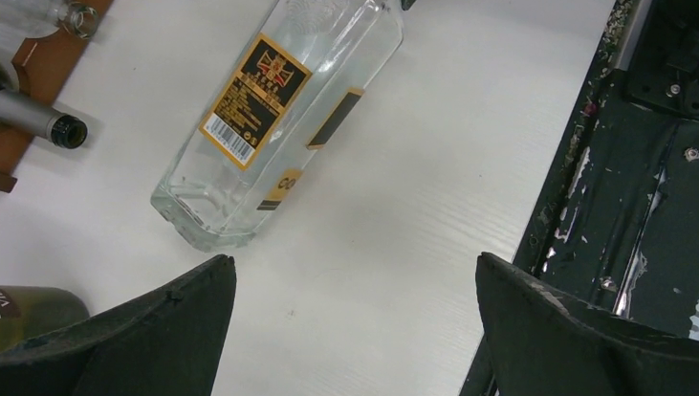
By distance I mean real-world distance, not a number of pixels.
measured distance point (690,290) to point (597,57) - 20.4 cm.
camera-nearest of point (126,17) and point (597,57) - Point (597,57).
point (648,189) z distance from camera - 32.3 cm.
